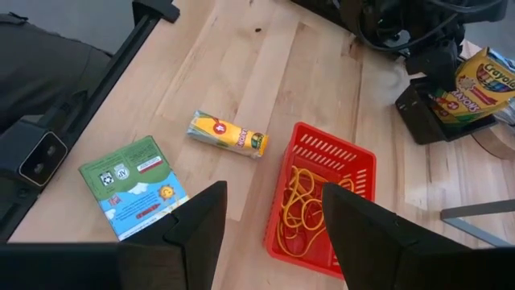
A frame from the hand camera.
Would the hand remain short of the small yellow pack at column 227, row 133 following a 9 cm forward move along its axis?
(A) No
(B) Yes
B
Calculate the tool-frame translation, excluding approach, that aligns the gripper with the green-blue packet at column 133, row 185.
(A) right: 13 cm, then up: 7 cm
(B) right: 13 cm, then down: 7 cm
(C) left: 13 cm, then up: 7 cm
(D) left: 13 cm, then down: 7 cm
D
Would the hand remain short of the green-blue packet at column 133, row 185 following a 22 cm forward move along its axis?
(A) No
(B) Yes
A
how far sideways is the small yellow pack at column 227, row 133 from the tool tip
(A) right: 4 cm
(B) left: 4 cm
B
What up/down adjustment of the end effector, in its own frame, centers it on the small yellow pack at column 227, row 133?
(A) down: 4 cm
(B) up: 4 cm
A
